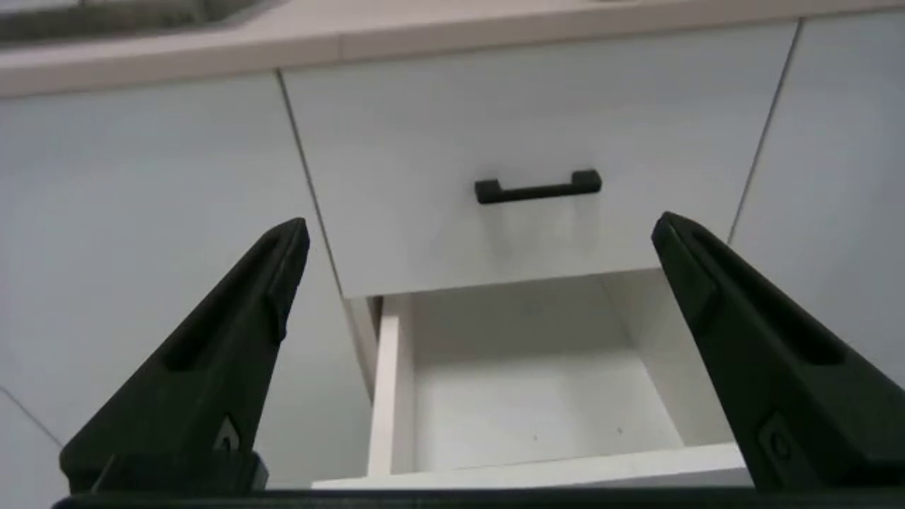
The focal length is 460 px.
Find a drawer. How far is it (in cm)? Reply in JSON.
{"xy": [642, 108], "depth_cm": 34.8}
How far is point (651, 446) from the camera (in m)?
0.477
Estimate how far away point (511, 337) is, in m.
0.599
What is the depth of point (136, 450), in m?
0.065
